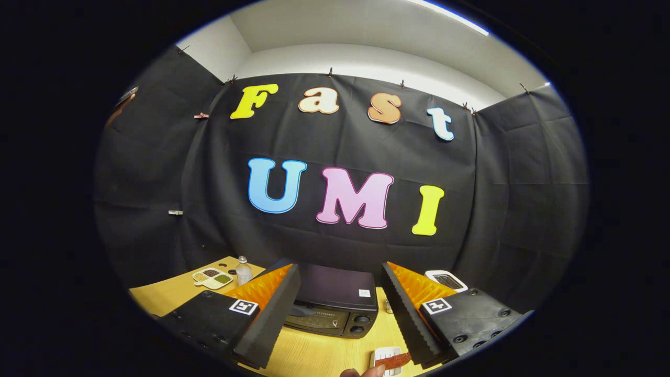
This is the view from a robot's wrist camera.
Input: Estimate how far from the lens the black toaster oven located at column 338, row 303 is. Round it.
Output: 0.30 m
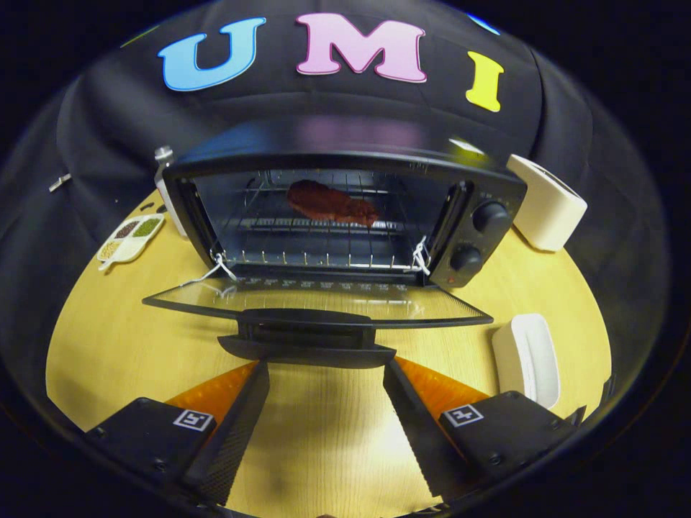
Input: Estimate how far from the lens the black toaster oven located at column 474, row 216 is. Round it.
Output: 0.19 m
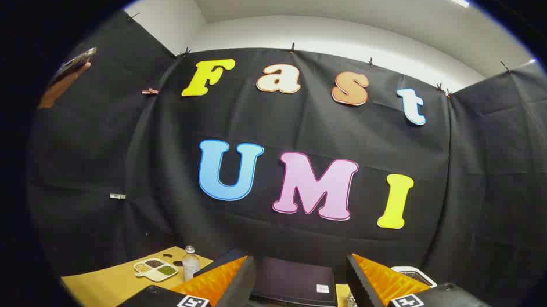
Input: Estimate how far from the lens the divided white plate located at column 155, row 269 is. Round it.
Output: 0.47 m
